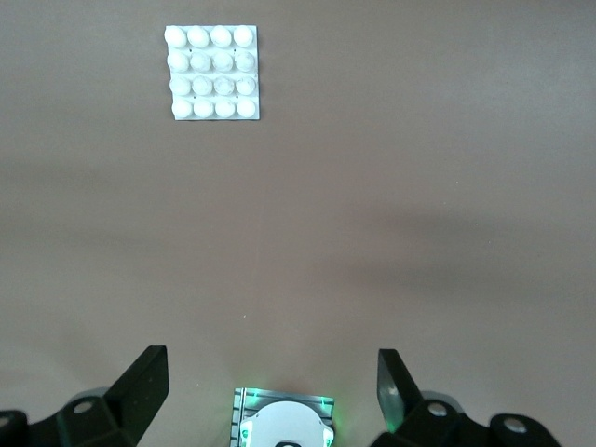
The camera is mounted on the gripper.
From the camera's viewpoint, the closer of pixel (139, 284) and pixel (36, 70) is pixel (36, 70).
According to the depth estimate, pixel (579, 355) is 0.66 metres from the camera.
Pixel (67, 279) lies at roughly 0.63 metres from the camera.
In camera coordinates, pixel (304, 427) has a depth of 0.66 metres.
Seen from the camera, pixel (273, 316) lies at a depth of 0.65 metres.
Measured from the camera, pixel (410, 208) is 0.58 metres away.
